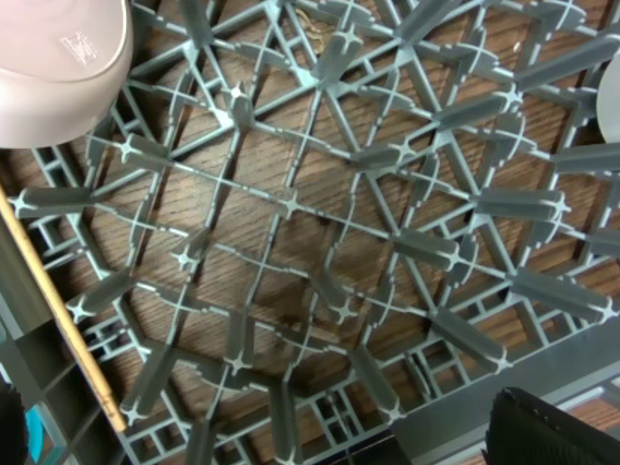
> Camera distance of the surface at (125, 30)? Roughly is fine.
roughly 0.22 meters
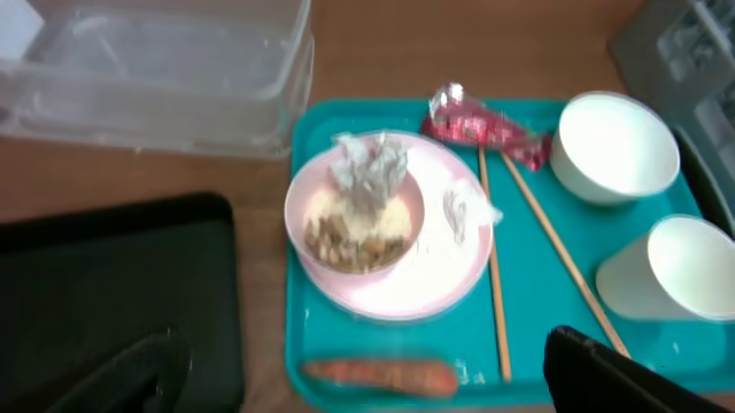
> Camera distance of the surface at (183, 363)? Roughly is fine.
roughly 0.09 meters
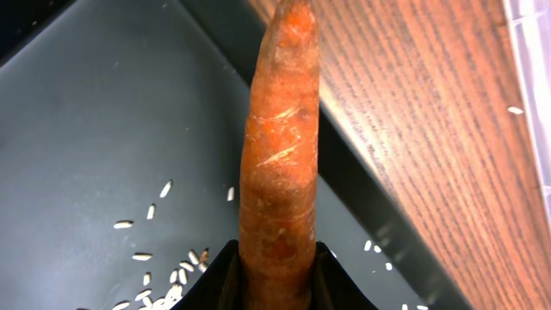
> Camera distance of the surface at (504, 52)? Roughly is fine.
roughly 0.12 meters
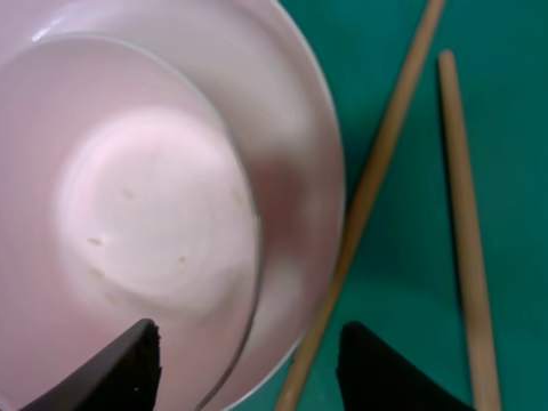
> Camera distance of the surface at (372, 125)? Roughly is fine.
roughly 0.14 meters
